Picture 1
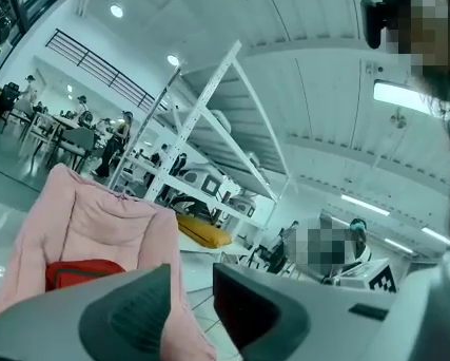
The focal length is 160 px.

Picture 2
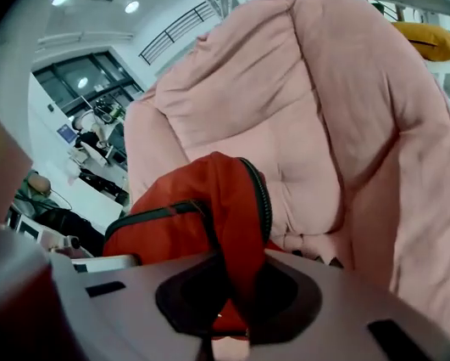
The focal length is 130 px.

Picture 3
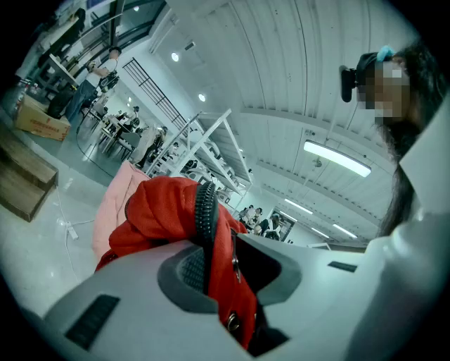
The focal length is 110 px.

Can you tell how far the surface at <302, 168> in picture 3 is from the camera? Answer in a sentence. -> The depth at the surface at <302, 168> in picture 3 is 2.44 m.
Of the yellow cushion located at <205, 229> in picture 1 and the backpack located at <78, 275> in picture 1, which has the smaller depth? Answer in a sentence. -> Between the yellow cushion located at <205, 229> in picture 1 and the backpack located at <78, 275> in picture 1, the one more in the foreground is the backpack.
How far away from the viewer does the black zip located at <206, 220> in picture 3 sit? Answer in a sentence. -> Relative to the camera, the black zip located at <206, 220> in picture 3 sits at a depth of 0.09 m.
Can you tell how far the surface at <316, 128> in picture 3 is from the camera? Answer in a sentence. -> The distance from the camera to the surface at <316, 128> in picture 3 is 1.26 m.
